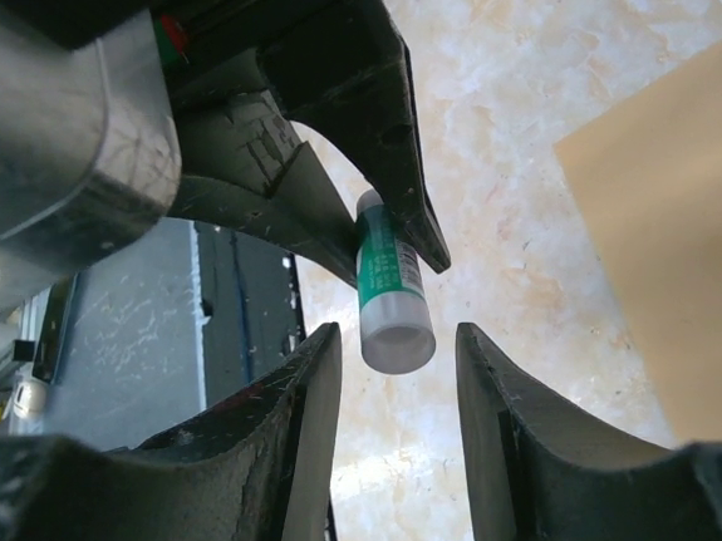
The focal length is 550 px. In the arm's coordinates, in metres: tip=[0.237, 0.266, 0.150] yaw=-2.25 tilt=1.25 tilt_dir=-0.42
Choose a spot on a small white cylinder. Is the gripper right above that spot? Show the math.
Small white cylinder: at (396, 319)
Spot straight below the gripper: (398, 334)
Error right in the picture ≈ 0.007 m
Error up in the picture ≈ 0.003 m
Picture right, in the arm's axes = (cos(yaw), sin(yaw)) = (cos(-2.25), sin(-2.25)) = (-0.628, -0.778)
Picture up, in the arm's axes = (-sin(yaw), cos(yaw)) = (0.778, -0.628)
Move = error right × picture right + error up × picture up = 0.007 × (-0.628, -0.778) + 0.003 × (0.778, -0.628) = (-0.002, -0.007) m
Target = tip + move = (0.237, 0.266) + (-0.002, -0.007) = (0.235, 0.259) m
Length of the move = √((-0.002)² + (-0.007)²) = 0.007 m
Lined up (within 0.02 m)? 0.007 < 0.02, so yes
